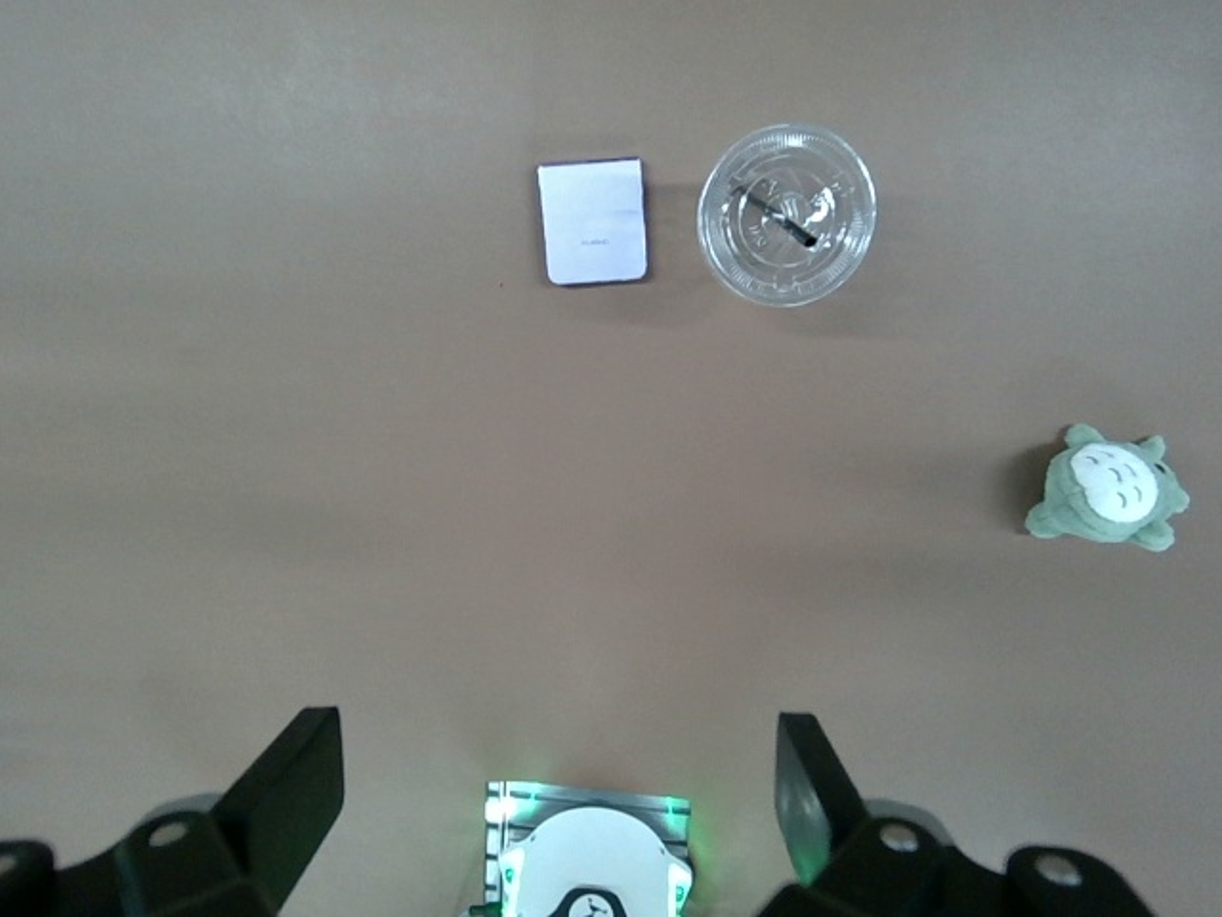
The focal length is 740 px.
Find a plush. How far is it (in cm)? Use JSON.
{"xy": [1110, 491], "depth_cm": 52.7}
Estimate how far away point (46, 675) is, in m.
0.701
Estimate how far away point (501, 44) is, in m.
0.522
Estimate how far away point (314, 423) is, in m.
0.612
